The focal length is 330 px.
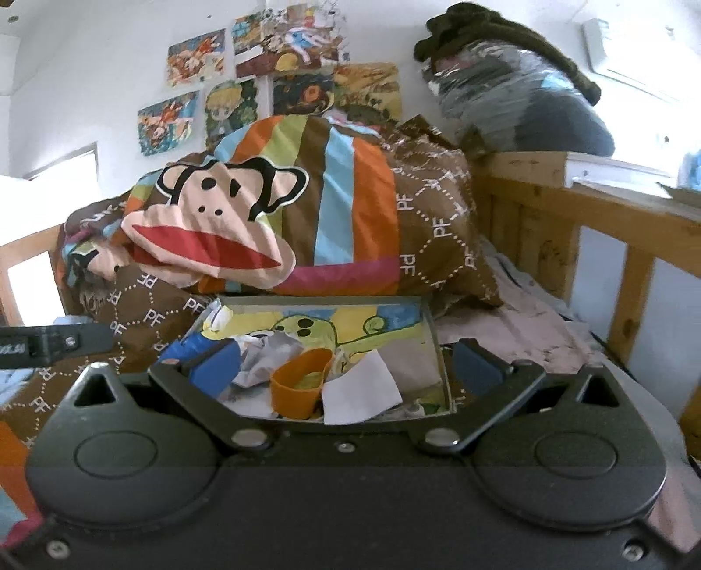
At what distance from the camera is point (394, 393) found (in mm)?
315

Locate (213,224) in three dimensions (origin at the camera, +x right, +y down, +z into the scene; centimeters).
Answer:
(-26.3, -8.6, 58.8)

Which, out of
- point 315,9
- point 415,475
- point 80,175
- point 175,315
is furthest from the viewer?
point 80,175

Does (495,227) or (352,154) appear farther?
(495,227)

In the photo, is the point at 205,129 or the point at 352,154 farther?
the point at 205,129

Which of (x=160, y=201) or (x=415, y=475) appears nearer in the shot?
(x=415, y=475)

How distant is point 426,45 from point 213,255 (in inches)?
44.69

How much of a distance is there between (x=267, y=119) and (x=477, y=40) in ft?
2.640

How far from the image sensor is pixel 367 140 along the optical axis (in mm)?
810

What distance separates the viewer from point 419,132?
36.90 inches

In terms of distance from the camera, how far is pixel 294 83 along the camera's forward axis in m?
1.316

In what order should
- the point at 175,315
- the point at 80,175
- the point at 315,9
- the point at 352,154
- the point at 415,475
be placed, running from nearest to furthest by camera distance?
the point at 415,475
the point at 175,315
the point at 352,154
the point at 315,9
the point at 80,175

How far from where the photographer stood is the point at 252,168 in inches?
26.56

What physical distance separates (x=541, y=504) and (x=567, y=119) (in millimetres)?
1051

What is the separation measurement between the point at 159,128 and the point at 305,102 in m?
0.814

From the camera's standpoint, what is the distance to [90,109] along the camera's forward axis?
1417mm

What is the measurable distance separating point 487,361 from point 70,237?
0.852 m

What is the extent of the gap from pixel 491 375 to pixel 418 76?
1483mm

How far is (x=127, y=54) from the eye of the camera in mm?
1308

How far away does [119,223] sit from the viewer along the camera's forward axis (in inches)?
22.86

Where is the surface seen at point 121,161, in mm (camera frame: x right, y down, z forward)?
(-1325, -621, 1488)

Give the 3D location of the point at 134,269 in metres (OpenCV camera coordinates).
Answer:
(-0.424, 0.000, 0.545)

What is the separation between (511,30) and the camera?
87.0cm
